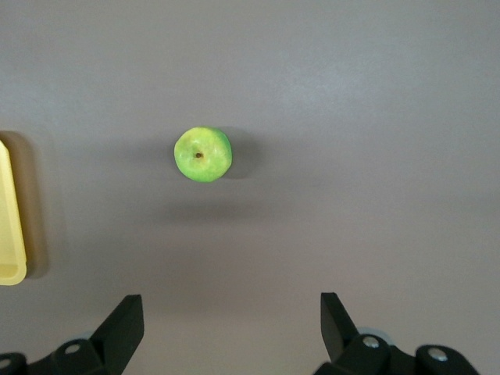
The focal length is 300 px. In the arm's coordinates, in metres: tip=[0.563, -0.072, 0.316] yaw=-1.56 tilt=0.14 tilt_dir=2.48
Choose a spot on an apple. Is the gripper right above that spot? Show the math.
Apple: pixel (201, 150)
Going straight down, the gripper lands at: (261, 180)
Gap right in the picture: about -0.075 m
Gap up in the picture: about 0.054 m
Picture right, in the arm's axes = (cos(yaw), sin(yaw)) = (cos(-1.56), sin(-1.56)) = (0.011, -1.000)
Picture up, in the arm's axes = (-sin(yaw), cos(yaw)) = (1.000, 0.011)
Move = gap right * picture right + gap up * picture up = -0.075 * (0.011, -1.000) + 0.054 * (1.000, 0.011) = (0.053, 0.076) m
New position = tip + move = (0.563, -0.072) + (0.053, 0.076) = (0.616, 0.004) m
Length of the move = sqrt(0.053^2 + 0.076^2) = 0.093 m
Lined up (within 0.02 m)? 0.093 >= 0.02, so no
